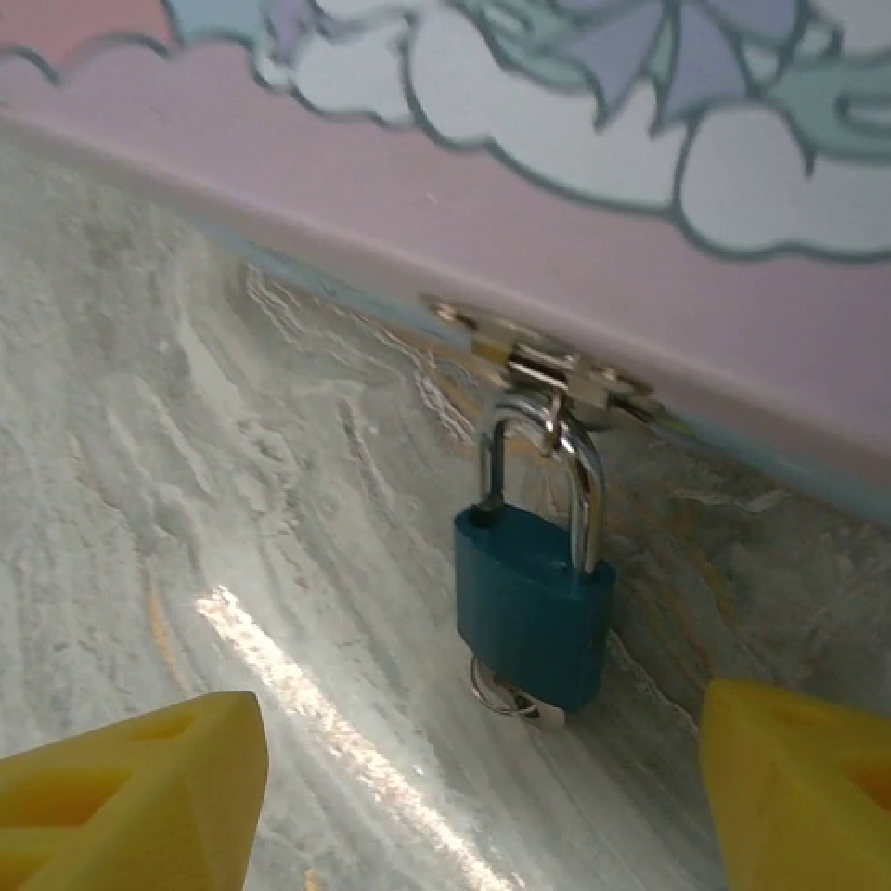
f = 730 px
Prompt: how far till the fingertips are even with the small teal-blue padlock at x=529, y=598
Response: 1.2cm.

Prompt: In camera terms, does the TCP go up or down to point at the small teal-blue padlock at x=529, y=598?
Response: Up.

Prompt: If the end effector should aim straight at the light blue cartoon-printed tin box at x=620, y=188, what in-plane move is needed?
Response: 1.0cm to the right; 6.6cm up.

